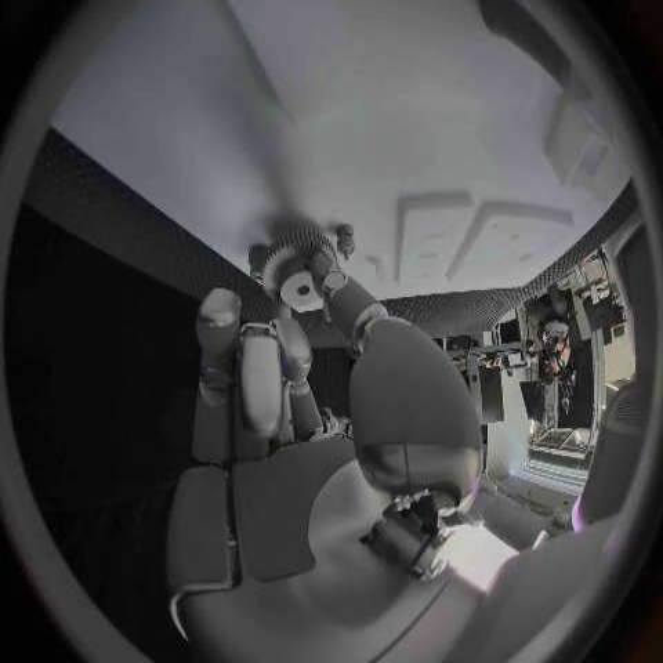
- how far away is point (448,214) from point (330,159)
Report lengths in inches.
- 3.4 inches
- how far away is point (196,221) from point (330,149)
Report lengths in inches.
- 4.3 inches
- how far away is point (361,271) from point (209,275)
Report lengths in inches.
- 7.1 inches
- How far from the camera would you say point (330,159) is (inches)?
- 3.3 inches
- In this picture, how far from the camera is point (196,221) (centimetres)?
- 11.4 centimetres
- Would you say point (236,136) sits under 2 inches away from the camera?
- nope
